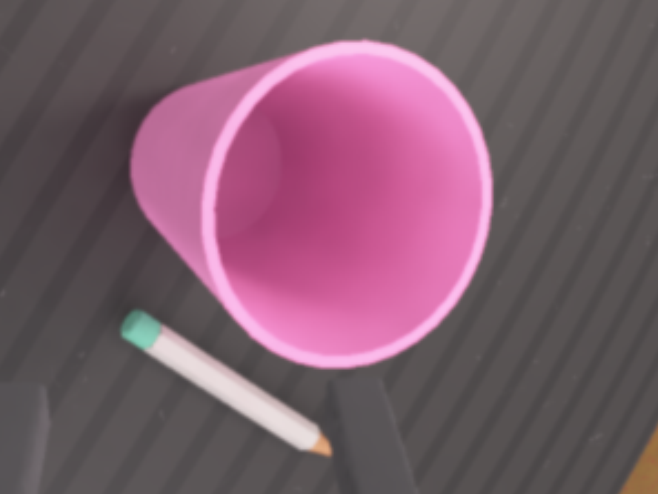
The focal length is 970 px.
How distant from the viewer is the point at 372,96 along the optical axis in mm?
279

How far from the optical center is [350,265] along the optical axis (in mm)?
298

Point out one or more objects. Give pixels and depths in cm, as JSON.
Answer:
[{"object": "cup", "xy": [323, 196], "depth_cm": 32.6}, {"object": "pencil", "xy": [223, 381], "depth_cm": 34.7}]

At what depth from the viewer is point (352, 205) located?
0.312 metres

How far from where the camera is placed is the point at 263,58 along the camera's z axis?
34.3 cm

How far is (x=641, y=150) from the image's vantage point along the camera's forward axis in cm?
43.5

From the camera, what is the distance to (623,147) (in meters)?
0.430

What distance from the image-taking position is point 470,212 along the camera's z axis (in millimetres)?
266
